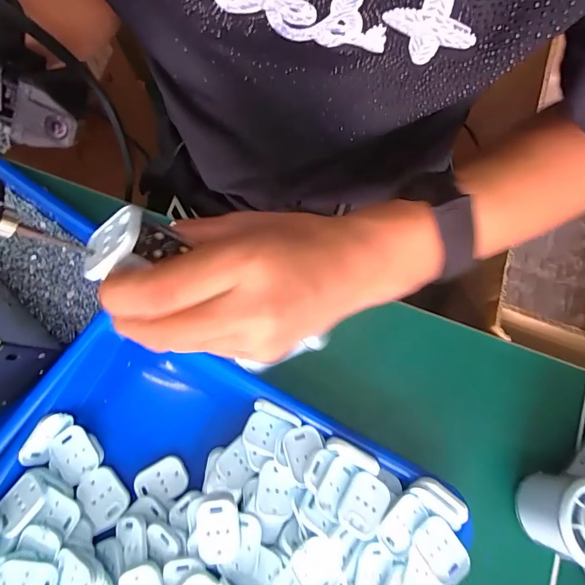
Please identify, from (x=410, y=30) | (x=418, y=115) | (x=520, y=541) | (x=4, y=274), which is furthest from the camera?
(x=4, y=274)

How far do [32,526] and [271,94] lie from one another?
352mm

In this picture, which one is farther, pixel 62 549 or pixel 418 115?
pixel 62 549

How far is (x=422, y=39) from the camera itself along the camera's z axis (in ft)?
0.605

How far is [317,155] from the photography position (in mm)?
299

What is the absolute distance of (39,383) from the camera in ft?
0.983

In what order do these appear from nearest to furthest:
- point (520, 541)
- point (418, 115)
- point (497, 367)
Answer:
point (418, 115) < point (520, 541) < point (497, 367)

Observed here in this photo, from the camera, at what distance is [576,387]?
1.149 feet

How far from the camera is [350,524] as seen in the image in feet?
0.905

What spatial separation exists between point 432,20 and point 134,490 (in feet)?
1.167

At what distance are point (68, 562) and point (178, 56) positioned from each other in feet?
1.199

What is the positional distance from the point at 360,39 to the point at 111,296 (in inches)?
6.79

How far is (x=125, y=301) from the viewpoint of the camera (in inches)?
6.45

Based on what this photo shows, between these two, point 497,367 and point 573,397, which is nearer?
point 573,397

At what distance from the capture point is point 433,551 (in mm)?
278

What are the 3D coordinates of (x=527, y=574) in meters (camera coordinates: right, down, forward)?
(0.184, 0.221, 0.308)

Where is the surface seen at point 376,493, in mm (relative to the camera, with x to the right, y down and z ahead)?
(61, 146, 285)

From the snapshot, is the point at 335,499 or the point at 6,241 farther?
the point at 6,241

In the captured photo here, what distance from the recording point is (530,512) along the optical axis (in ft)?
0.982

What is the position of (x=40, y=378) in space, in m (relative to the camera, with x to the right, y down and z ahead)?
(-0.203, 0.069, 0.316)

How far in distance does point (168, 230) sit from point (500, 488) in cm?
33.2

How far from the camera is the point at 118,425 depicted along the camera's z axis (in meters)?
0.324

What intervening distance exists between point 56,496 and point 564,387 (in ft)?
1.414
